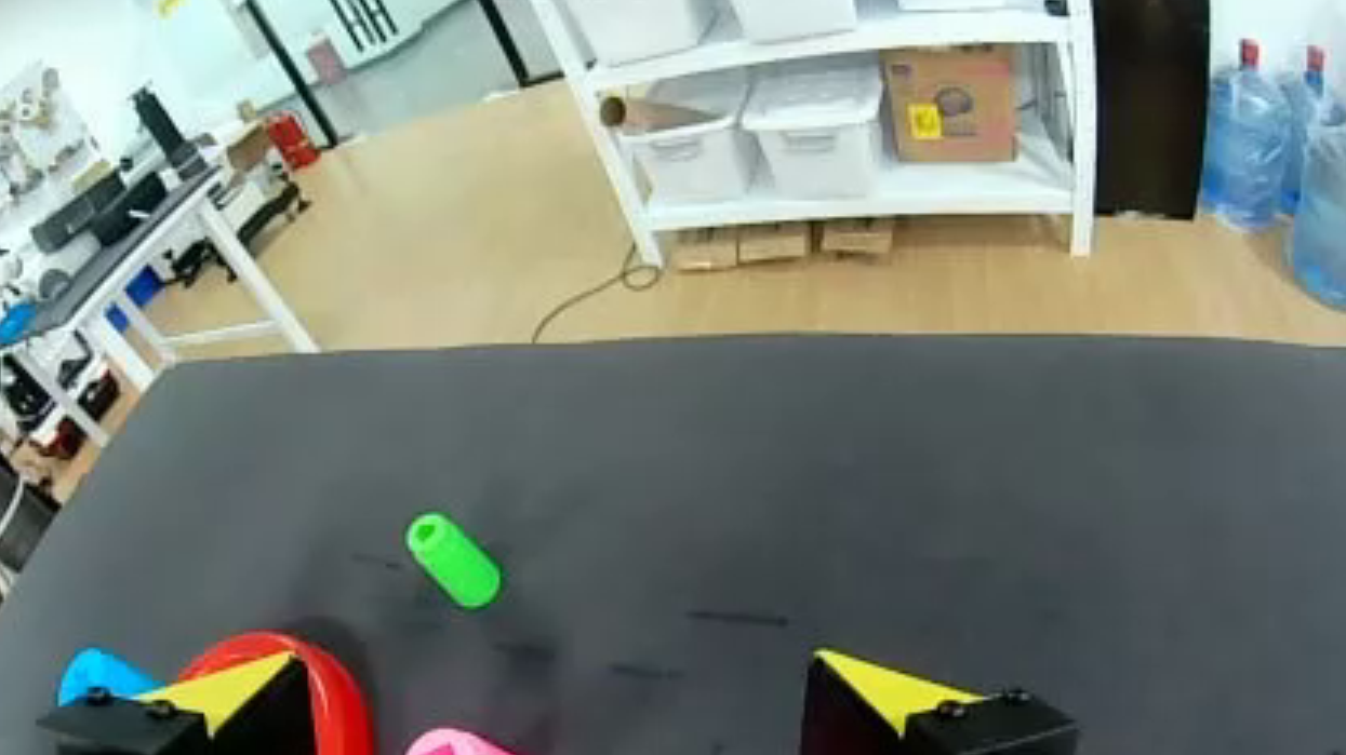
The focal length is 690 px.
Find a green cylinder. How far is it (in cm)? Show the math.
Pixel: (458, 562)
Edges: (415, 521), (490, 597)
Size in the image = √((490 - 415)² + (597 - 521)²) = 107 px
Actual size ≈ 5.5 cm
Depth = focal length × actual size / size in the image = 690 × 5.5 / 107 = 35.5 cm
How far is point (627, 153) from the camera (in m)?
1.545
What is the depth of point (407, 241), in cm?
249.7
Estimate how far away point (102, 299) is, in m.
1.602
